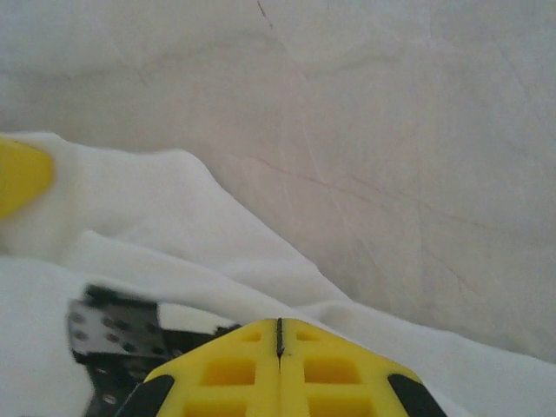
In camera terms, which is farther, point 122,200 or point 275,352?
point 122,200

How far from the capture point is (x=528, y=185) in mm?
129

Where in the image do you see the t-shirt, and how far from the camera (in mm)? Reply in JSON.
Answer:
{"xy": [166, 218], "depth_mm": 142}

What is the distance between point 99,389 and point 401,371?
0.272ft

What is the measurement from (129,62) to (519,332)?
21.0cm

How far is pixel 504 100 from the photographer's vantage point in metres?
0.135

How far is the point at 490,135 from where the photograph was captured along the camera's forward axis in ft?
0.441

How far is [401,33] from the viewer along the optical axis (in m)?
0.148

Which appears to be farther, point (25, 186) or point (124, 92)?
point (124, 92)

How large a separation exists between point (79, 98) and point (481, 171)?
0.194m

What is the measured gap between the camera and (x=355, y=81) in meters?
0.149

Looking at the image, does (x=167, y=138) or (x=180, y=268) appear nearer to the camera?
(x=180, y=268)

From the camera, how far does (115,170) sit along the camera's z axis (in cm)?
15.1

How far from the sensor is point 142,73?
0.563 ft

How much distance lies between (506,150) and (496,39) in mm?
48

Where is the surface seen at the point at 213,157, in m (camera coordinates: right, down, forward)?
(-0.028, -0.024, 0.157)

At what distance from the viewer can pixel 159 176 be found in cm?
14.7

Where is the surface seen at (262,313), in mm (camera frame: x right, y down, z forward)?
(-4, 35, 114)
